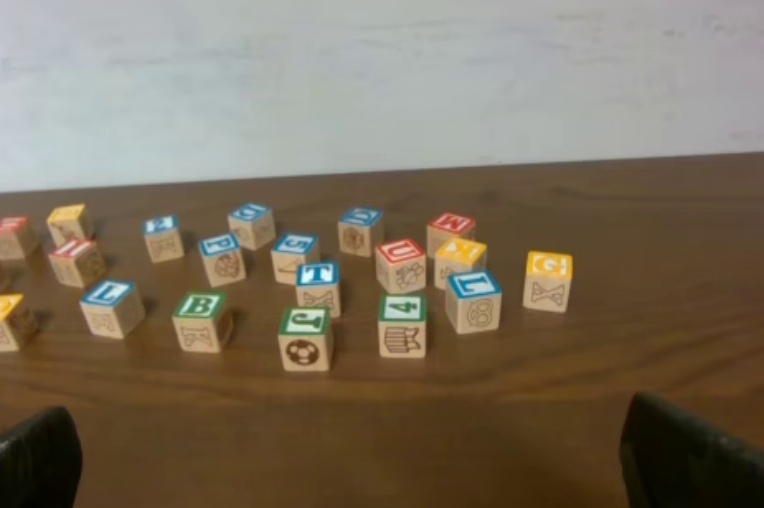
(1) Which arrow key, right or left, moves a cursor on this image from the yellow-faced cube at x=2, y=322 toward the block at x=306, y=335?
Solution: right
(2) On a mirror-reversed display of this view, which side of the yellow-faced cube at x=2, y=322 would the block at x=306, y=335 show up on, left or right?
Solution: left
